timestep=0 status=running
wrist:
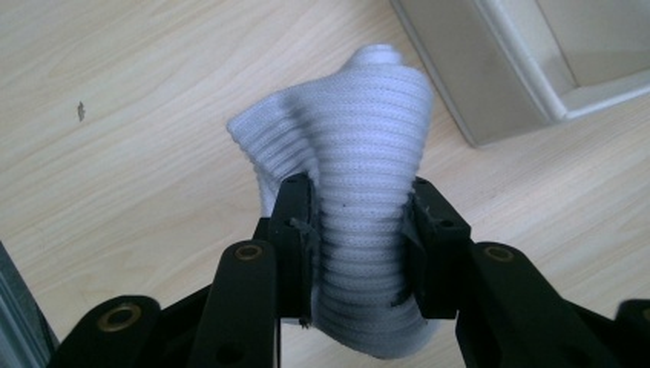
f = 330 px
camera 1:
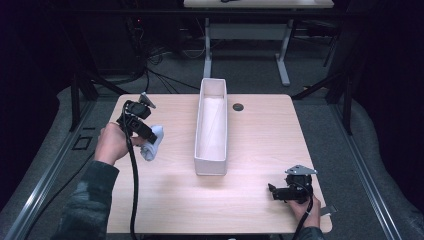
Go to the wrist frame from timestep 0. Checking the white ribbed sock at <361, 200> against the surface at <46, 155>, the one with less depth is the white ribbed sock at <361, 200>.
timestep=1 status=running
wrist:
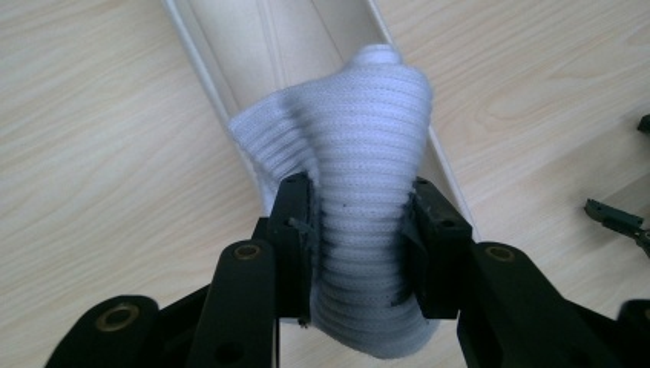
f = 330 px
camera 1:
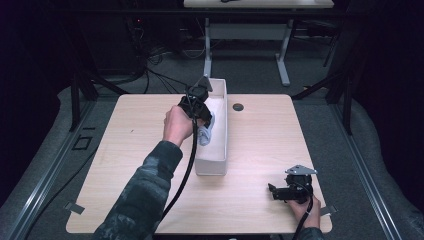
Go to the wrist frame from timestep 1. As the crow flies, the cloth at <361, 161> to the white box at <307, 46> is 0.217 m.
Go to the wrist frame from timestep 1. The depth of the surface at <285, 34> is 0.277 m.
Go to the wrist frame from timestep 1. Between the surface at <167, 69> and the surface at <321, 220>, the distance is 0.246 m.
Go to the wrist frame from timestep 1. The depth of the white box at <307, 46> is 0.279 m.
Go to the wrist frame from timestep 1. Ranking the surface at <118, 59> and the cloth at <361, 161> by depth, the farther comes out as the surface at <118, 59>.
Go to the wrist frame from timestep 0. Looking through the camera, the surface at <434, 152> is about 0.281 m away.
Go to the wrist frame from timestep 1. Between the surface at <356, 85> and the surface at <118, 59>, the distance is 0.266 m.
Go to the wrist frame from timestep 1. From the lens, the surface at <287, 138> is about 0.110 m away.
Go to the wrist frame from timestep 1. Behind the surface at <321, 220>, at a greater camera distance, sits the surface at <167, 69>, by 0.179 m.
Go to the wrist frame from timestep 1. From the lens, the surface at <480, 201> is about 0.301 m away.
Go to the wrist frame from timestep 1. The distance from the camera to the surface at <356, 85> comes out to 0.093 m.
